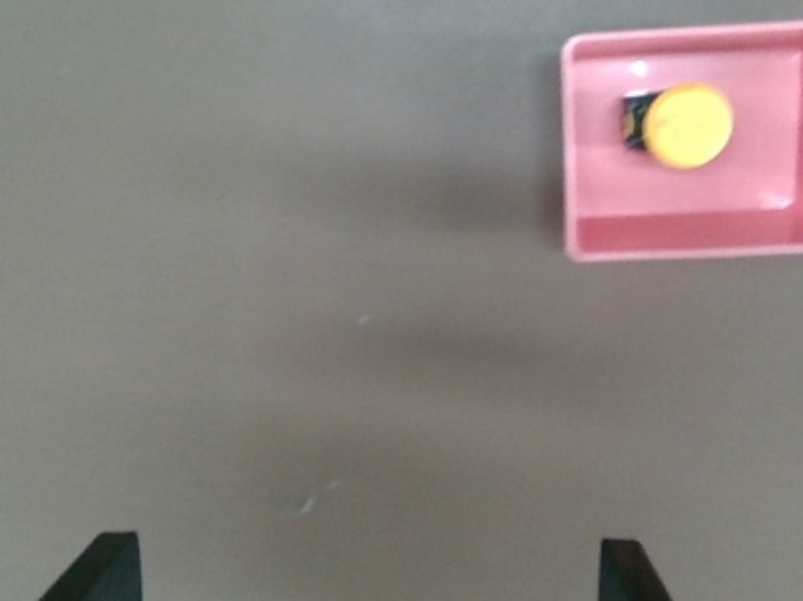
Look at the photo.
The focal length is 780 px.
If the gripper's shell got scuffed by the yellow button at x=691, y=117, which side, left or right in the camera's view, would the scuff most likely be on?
right
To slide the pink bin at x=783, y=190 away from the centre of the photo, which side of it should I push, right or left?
left
